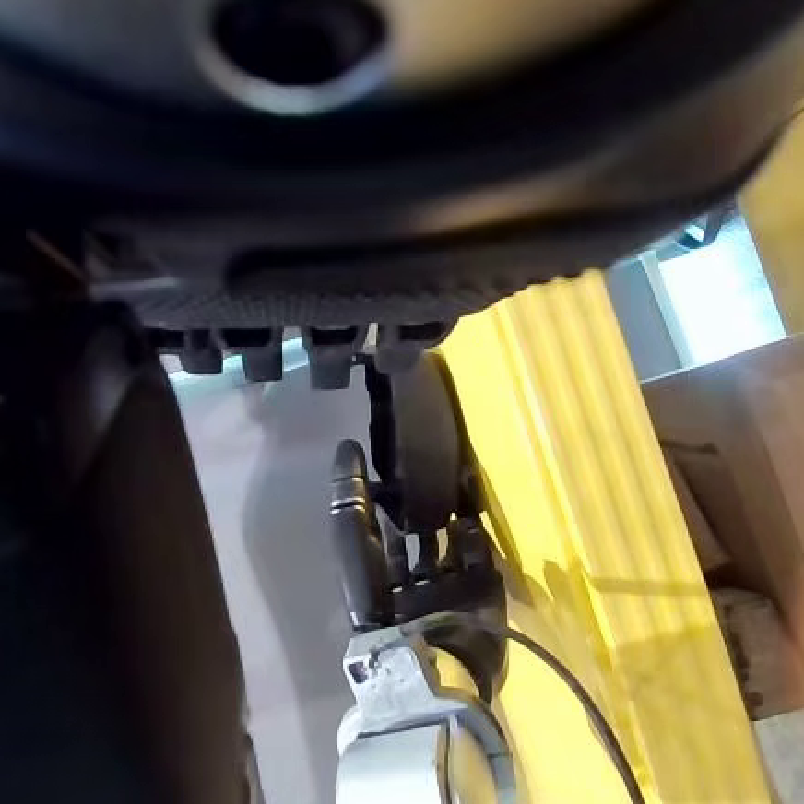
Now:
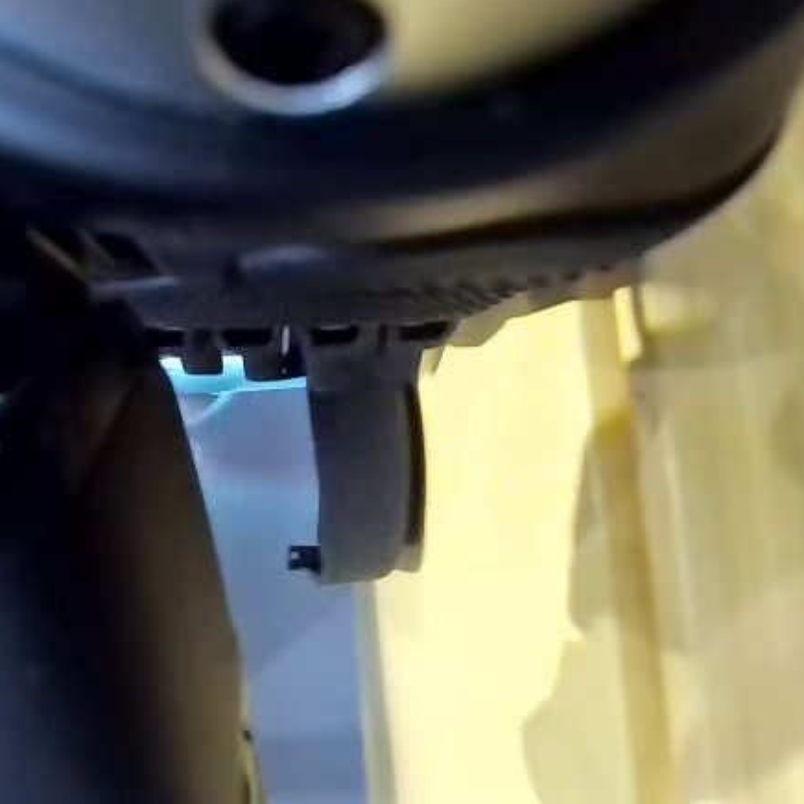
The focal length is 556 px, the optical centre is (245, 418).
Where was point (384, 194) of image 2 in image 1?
on the gripper
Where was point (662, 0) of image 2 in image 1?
on the gripper
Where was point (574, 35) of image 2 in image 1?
on the gripper
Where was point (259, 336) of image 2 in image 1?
on the gripper
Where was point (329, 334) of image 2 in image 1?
on the gripper
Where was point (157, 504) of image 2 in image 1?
on the gripper
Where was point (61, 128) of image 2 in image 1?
moved
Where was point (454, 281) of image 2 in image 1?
on the gripper
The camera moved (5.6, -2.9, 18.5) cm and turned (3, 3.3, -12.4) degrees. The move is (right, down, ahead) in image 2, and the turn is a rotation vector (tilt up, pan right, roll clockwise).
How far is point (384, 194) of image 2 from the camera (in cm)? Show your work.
Same point in image 1: it moves with the camera, so can't triangulate
Depth ≈ 5.2 cm
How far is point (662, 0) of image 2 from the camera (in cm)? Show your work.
Same point in image 1: it moves with the camera, so can't triangulate
Depth ≈ 4.5 cm
